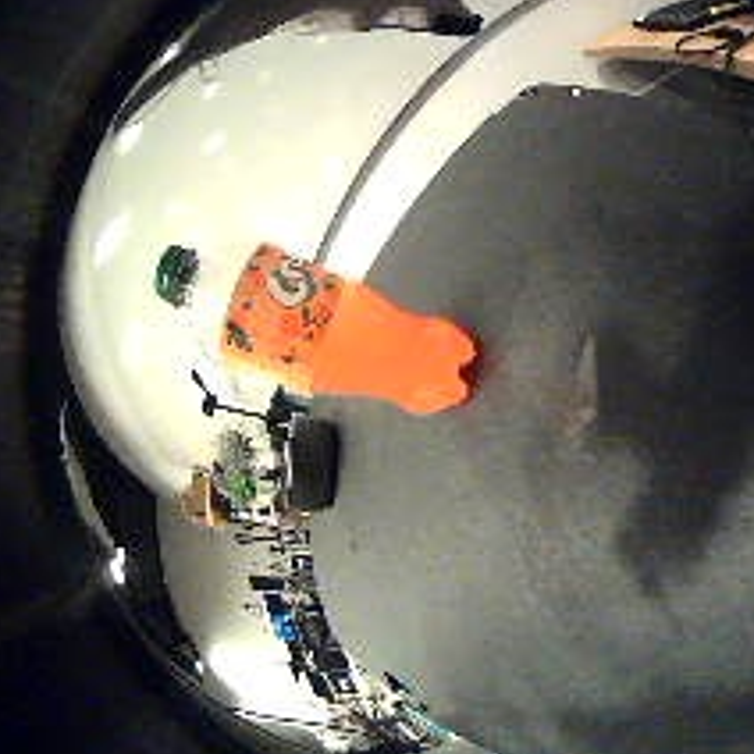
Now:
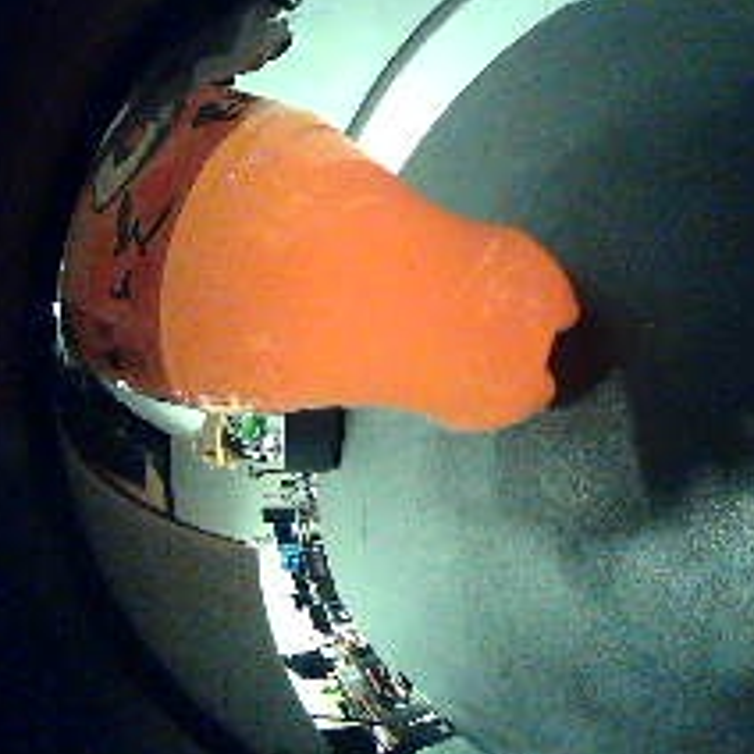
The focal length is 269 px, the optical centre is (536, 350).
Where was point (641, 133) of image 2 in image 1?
[487, 270]
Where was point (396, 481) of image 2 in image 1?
[378, 490]
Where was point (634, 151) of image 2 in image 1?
[482, 283]
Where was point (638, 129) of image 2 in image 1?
[486, 268]
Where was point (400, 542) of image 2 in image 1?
[380, 534]
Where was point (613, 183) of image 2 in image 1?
[473, 303]
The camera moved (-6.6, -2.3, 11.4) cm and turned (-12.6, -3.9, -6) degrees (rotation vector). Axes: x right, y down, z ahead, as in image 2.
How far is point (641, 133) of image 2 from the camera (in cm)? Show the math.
Same point in image 1: (487, 270)
Lens distortion: too large to triangulate
Depth by eye ≈ 9.7 cm
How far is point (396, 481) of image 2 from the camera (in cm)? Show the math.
Same point in image 1: (378, 490)
Lens distortion: too large to triangulate
Depth by eye ≈ 18.4 cm
